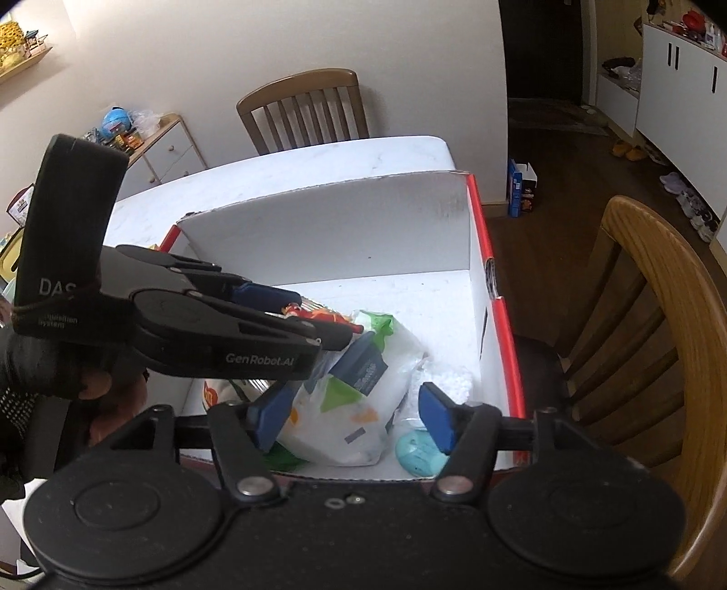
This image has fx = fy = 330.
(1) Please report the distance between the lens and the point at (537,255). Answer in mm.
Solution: 1250 mm.
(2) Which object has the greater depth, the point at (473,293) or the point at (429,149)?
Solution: The point at (429,149).
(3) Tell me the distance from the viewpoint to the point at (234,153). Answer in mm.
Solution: 1301 mm.
